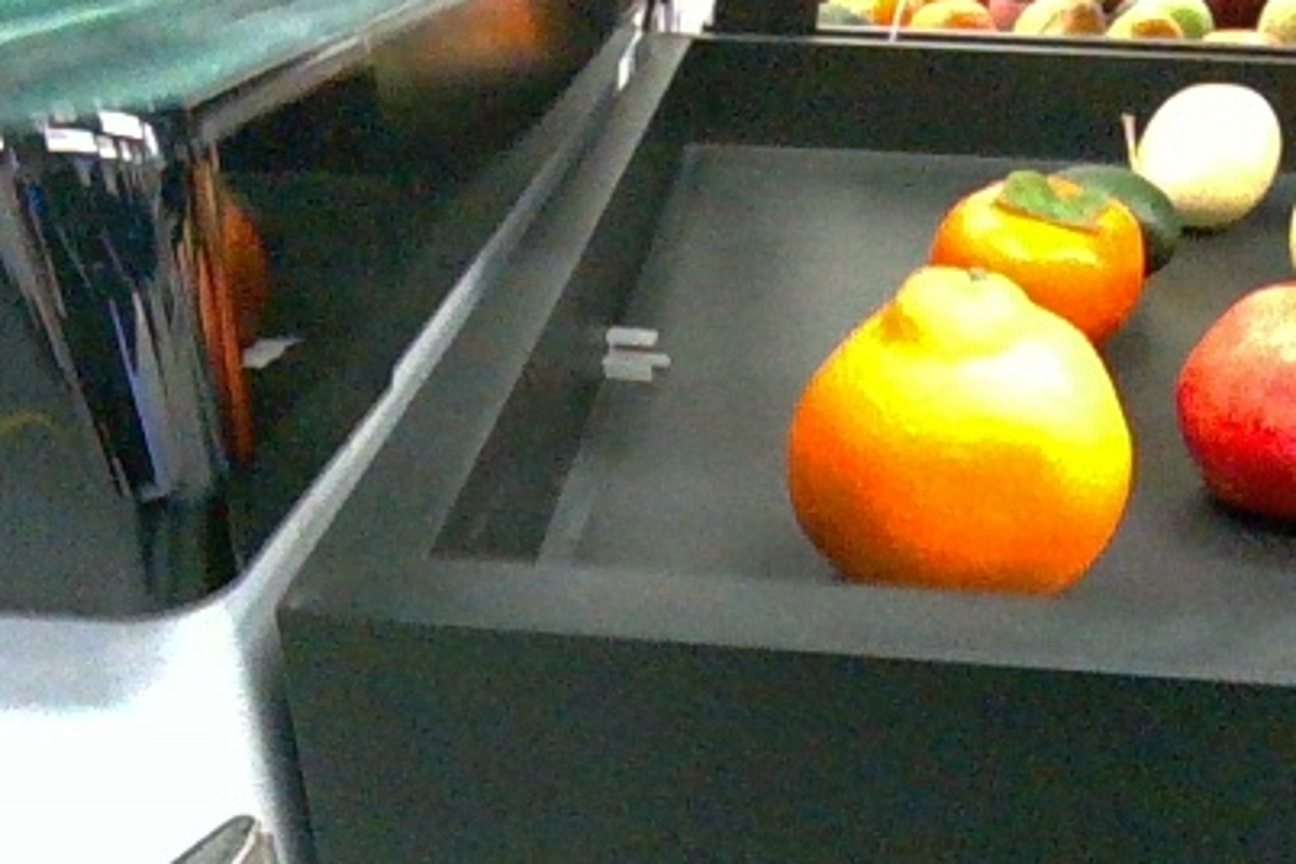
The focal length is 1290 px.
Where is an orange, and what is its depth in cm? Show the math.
Pixel: (955, 440)
Opposite edges: (795, 419), (1130, 438)
Size in pixels = √((1130 − 795)² + (438 − 419)²) = 336 px
Actual size ≈ 8.3 cm
Depth = focal length × actual size / size in pixels = 1290 × 8.3 / 336 = 31.9 cm
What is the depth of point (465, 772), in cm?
23.0
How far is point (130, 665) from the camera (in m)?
0.206
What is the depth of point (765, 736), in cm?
22.2
